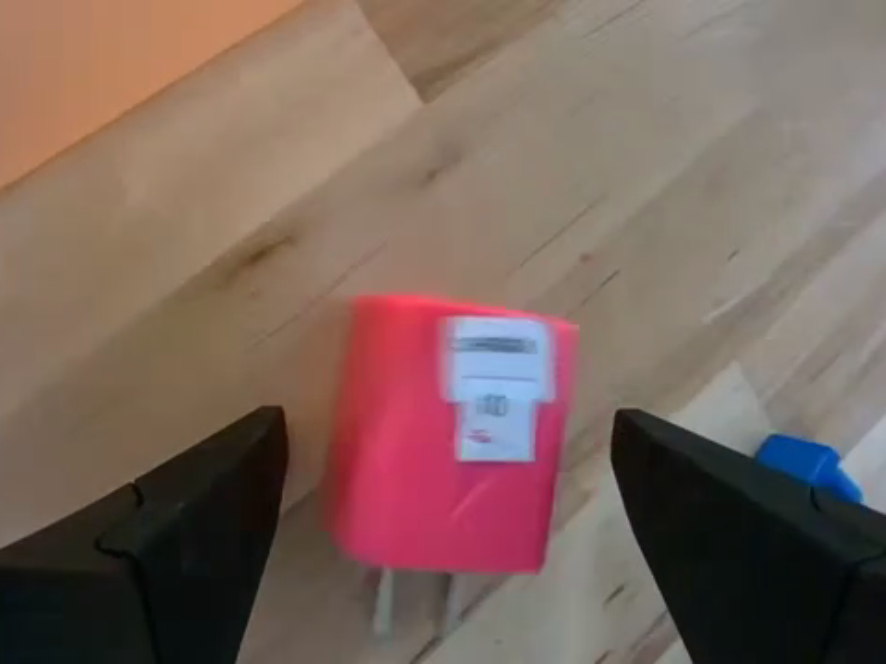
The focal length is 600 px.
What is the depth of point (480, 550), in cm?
8.5
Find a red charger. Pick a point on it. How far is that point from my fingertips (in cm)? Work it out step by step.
Where the fingertips would meet: pixel (447, 442), depth ≈ 11.0 cm
Red charger: pixel (454, 395), depth ≈ 8.1 cm
Forward = object depth - fingertip depth = 8.1 - 11.0 = -2.9 cm
Right of the fingertips ≈ -0.2 cm
Down from the fingertips ≈ -1.1 cm
Straight-line distance = √(forward² + right² + down²) = √((-2.9)² + (-0.2)² + (-1.1)²) = 3.1 cm
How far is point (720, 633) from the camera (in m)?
0.076
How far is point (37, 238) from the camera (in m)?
0.093
